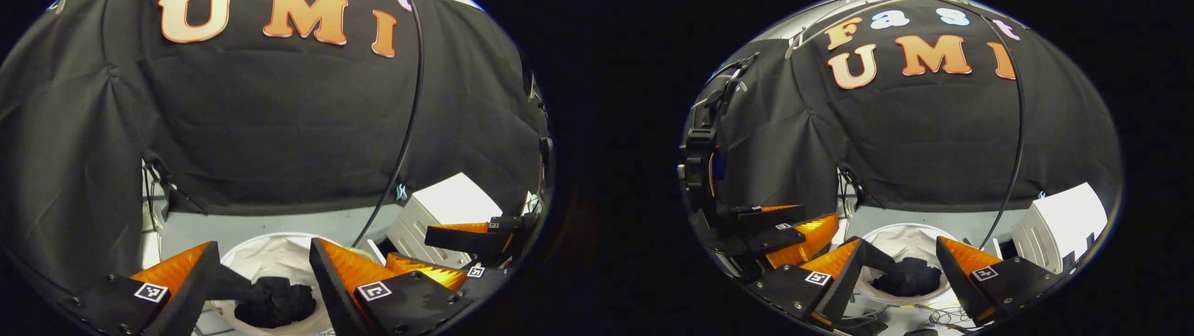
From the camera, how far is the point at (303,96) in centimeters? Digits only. 69.2
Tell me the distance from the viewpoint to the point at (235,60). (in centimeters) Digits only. 54.0
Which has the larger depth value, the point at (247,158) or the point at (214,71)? point at (247,158)
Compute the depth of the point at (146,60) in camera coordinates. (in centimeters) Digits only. 45.4
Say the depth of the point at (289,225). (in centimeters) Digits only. 103.8
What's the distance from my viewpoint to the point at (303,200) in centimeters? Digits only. 109.1
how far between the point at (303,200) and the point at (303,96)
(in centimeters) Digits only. 65.3
